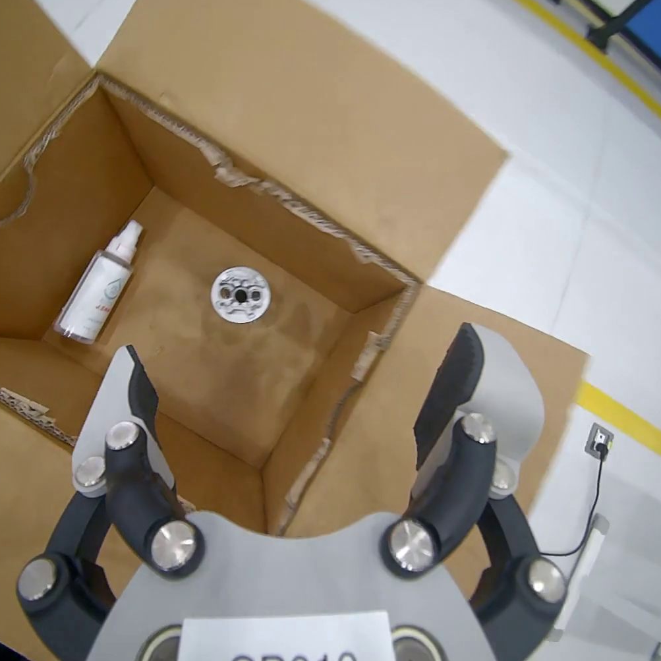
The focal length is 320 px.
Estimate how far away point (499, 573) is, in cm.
6.6
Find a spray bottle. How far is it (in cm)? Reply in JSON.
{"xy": [96, 286], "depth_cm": 32.0}
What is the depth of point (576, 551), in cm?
105.0
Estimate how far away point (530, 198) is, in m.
1.212
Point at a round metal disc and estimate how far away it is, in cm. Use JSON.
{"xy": [241, 294], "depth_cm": 33.3}
